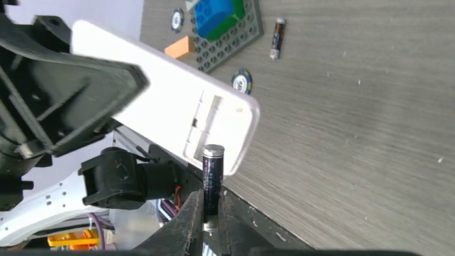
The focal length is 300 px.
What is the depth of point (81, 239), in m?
0.841
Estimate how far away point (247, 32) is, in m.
0.368
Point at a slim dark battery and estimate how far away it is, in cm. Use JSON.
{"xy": [280, 22], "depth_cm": 33.4}
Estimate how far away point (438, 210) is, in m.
0.232
